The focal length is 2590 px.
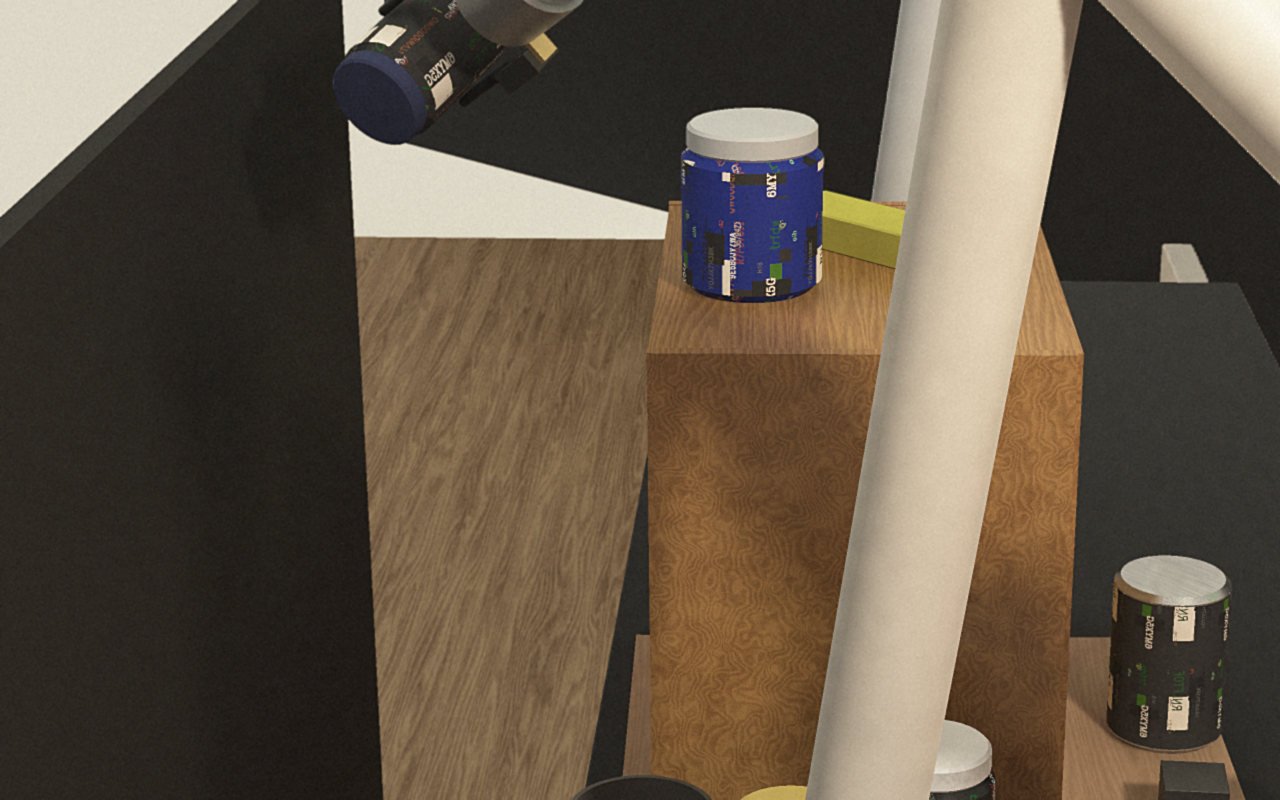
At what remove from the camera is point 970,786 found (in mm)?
1407

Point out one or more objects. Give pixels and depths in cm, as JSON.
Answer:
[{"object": "jar", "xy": [752, 205], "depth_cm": 150.1}]

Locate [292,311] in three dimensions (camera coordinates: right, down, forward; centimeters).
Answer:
(-31.7, -8.1, 236.0)

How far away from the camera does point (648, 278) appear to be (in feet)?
19.117

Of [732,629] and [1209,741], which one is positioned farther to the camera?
[1209,741]

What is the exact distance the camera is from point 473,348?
5.381 meters

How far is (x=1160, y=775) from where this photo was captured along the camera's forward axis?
157.2 centimetres

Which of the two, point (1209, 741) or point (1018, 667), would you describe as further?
point (1209, 741)

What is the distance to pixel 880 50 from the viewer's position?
571.7 cm

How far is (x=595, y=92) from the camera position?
6415mm

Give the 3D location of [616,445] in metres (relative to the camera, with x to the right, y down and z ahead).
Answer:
(-0.044, 0.085, 4.841)

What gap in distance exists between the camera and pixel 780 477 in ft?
4.803

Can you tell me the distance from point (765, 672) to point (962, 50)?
54.3 cm

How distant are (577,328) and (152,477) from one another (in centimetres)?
363.8

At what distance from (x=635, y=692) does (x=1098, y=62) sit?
3780 millimetres

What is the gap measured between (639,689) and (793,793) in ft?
1.131

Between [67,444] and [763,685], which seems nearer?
[763,685]

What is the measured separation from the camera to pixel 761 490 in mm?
1467
